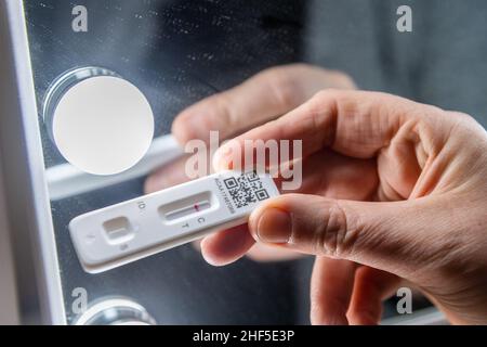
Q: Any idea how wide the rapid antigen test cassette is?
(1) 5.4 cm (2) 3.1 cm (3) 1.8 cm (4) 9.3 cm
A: 3
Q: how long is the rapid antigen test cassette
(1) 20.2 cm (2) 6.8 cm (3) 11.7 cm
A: 2
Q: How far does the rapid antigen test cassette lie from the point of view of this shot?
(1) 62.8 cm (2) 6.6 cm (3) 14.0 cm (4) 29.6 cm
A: 4
